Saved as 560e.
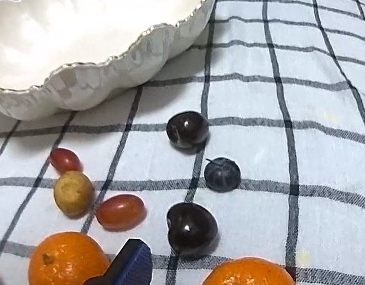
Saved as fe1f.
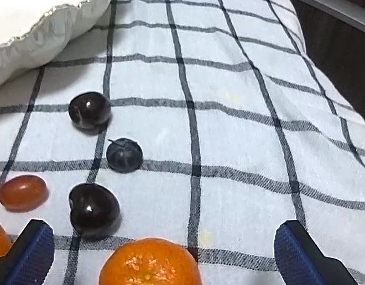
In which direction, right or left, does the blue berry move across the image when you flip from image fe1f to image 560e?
right
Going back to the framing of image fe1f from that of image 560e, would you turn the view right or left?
right
